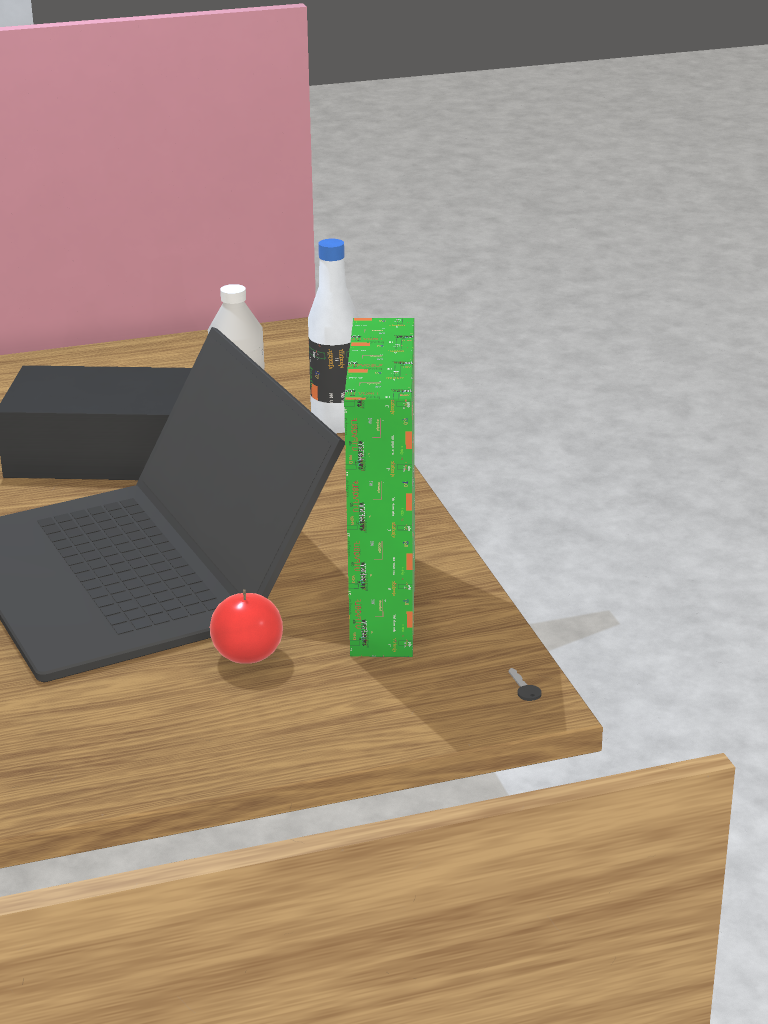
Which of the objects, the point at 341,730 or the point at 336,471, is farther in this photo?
the point at 336,471

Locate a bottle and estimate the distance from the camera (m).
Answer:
(330, 336), 2.115 m

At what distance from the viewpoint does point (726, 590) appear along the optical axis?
3.217 meters

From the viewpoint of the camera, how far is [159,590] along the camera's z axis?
5.986 feet

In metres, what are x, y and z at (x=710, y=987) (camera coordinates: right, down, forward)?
(0.272, 0.396, 1.498)

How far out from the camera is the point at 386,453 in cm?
163.0

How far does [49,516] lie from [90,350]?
0.492 m

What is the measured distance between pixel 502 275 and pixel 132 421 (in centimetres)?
270.0

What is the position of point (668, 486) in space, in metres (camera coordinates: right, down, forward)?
(0.565, -0.051, 3.575)

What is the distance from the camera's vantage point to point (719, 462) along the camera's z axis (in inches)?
144.33

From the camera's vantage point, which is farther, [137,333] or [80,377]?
[137,333]

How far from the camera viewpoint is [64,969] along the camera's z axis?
1.289 metres

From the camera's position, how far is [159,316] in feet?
8.001

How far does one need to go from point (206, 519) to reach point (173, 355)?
550mm

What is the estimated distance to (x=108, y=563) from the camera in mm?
1876

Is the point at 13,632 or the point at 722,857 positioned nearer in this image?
the point at 722,857

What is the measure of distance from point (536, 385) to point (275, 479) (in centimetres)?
226.4

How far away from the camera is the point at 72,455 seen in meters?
2.059

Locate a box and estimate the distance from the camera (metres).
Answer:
(85,420), 2.037 metres
